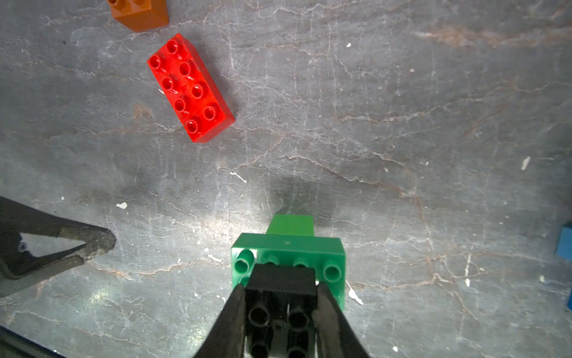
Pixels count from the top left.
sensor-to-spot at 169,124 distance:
169 millimeters
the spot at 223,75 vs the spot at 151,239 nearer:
the spot at 223,75
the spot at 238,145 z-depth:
164 millimeters
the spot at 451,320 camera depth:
161 millimeters
